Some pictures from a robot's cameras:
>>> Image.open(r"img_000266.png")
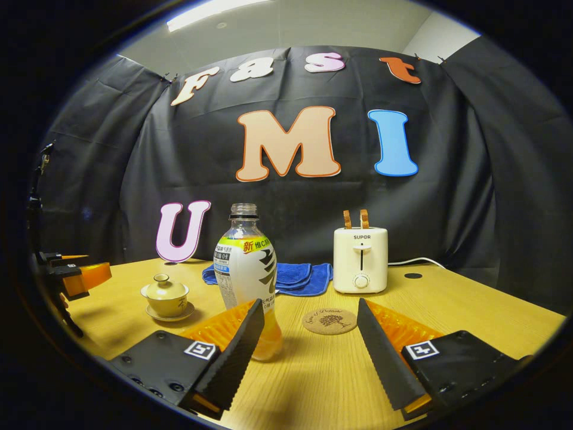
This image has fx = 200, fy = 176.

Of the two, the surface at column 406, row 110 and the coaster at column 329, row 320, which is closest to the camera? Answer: That's the coaster at column 329, row 320.
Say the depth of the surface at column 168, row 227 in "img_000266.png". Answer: 79.2 cm from the camera.
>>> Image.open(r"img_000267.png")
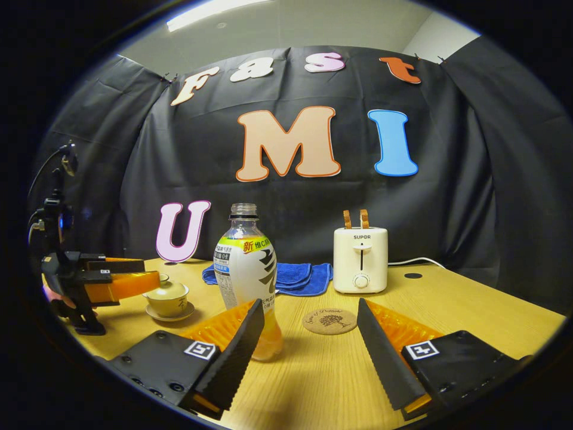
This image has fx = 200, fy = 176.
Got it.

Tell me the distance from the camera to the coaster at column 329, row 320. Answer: Roughly 27.0 cm from the viewpoint.
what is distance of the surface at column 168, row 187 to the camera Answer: I'd say 81.8 cm.
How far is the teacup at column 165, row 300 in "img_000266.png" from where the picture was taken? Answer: I'd estimate 22.4 cm.
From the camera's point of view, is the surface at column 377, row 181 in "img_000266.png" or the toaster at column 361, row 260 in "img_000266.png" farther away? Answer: The surface at column 377, row 181 in "img_000266.png" is deeper.
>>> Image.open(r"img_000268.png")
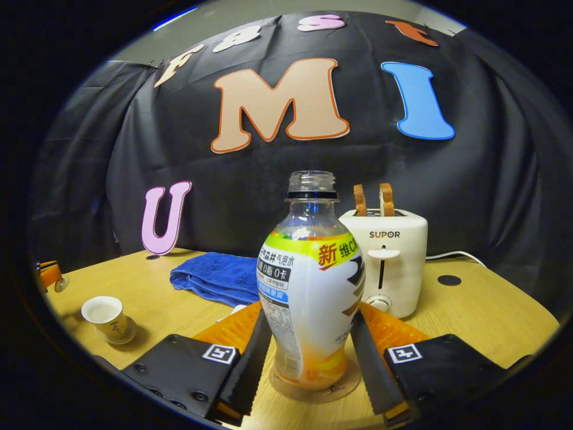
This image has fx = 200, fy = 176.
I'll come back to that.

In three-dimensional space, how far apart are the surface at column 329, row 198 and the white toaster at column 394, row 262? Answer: Estimated: 17.0 cm.
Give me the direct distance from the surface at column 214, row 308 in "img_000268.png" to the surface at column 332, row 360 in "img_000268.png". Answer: My estimate is 26.4 cm.
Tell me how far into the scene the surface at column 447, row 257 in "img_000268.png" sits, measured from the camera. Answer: Roughly 38.2 cm from the viewpoint.
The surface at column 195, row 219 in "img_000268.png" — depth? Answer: Approximately 62.8 cm.
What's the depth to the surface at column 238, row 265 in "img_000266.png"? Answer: 15.8 cm, roughly.
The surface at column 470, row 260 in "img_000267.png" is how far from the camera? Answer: Roughly 48.2 cm from the viewpoint.
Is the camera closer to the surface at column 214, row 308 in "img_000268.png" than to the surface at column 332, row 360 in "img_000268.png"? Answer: No.
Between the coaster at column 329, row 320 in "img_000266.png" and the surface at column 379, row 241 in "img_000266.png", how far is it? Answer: Roughly 21.4 cm in a straight line.
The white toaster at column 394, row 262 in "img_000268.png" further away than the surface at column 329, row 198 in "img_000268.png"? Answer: Yes.
